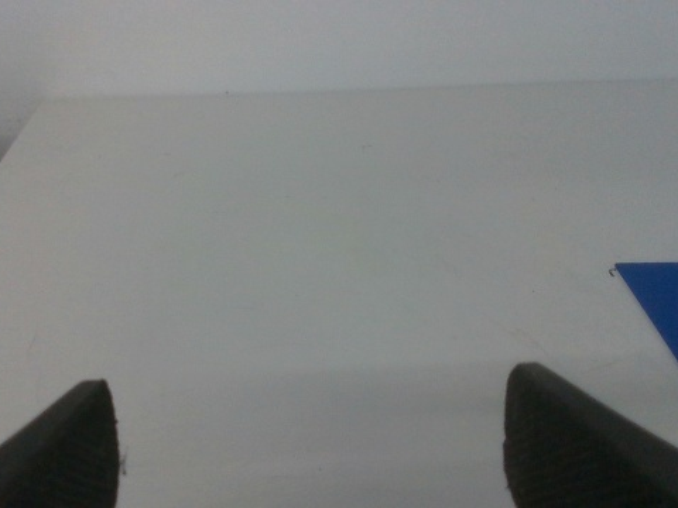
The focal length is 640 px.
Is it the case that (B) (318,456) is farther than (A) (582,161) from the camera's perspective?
No

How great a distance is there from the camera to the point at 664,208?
17.55 inches

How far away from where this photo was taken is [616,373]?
1.033 ft

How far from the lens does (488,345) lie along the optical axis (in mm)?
329

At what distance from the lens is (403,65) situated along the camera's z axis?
0.61 meters

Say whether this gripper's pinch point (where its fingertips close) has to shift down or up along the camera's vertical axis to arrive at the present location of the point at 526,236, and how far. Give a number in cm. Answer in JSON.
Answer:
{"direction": "up", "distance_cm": 4.2}

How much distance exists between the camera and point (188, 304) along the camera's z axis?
351 mm

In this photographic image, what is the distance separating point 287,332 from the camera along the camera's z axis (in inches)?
13.12

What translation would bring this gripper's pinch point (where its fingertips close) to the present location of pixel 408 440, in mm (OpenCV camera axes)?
(34, 49, 159)

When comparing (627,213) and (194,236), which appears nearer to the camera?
(194,236)

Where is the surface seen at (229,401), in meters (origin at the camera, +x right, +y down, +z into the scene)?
(-0.050, 0.068, 0.293)

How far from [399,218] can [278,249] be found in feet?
0.28

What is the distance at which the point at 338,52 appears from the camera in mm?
601

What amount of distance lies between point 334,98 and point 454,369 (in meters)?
0.37

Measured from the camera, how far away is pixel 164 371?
30.7 cm

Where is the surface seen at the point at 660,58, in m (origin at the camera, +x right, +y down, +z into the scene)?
(0.306, -0.187, 0.638)

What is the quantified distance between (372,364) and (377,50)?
0.38 metres

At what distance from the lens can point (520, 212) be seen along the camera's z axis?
17.33 inches

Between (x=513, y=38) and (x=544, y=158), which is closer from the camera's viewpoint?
(x=544, y=158)

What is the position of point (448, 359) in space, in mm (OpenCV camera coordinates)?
(54, 52, 320)

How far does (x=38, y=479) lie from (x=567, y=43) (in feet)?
2.08

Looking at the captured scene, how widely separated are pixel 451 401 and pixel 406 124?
32.0cm

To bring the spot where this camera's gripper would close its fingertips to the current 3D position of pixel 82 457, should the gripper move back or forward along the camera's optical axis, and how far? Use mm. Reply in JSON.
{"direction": "back", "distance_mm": 21}

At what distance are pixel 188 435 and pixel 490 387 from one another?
0.14 metres

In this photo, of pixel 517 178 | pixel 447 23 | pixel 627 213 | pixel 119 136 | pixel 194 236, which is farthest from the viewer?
pixel 447 23

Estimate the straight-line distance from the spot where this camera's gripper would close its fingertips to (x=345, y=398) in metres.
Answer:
0.18

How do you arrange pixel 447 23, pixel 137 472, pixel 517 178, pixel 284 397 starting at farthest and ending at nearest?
pixel 447 23 → pixel 517 178 → pixel 284 397 → pixel 137 472
